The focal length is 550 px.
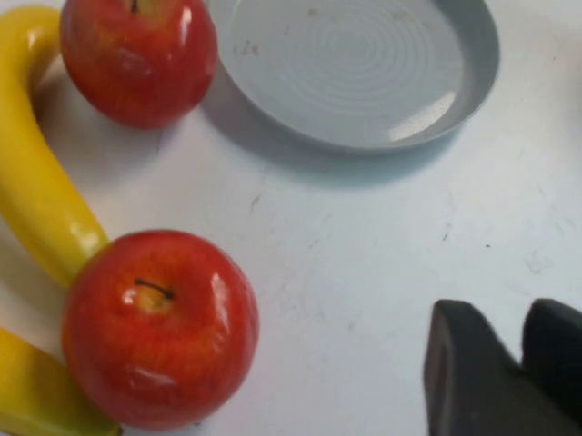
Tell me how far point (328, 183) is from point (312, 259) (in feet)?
0.16

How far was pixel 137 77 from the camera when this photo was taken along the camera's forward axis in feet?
0.86

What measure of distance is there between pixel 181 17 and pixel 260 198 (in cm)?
10.0

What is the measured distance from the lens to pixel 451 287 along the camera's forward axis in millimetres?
288

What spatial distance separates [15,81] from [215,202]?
0.12 meters

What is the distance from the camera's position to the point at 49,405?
0.22 m

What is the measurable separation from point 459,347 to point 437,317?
0.065 ft

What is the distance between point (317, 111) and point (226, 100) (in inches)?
2.17

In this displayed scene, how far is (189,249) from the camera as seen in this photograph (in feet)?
0.69

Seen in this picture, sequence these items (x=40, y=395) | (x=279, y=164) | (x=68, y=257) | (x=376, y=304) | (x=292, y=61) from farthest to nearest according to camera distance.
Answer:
1. (x=292, y=61)
2. (x=279, y=164)
3. (x=376, y=304)
4. (x=68, y=257)
5. (x=40, y=395)

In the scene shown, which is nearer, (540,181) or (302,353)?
(302,353)

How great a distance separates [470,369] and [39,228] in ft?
0.73

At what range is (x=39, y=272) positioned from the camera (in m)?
0.28

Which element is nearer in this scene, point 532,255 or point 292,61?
point 532,255

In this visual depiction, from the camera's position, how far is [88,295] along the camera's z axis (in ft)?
0.66

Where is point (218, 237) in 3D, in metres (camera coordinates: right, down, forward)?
(-0.037, 0.007, 0.292)

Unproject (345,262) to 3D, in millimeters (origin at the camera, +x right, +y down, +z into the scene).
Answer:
(31, 20, 290)

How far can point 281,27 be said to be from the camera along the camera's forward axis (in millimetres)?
358

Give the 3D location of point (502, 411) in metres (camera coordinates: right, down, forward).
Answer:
(0.026, 0.023, 0.068)

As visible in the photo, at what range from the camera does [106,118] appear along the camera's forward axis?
32.0 cm

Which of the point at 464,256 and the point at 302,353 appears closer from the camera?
the point at 302,353

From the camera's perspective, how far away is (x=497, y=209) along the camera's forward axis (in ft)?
1.02

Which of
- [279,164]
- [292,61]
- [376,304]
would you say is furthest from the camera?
[292,61]
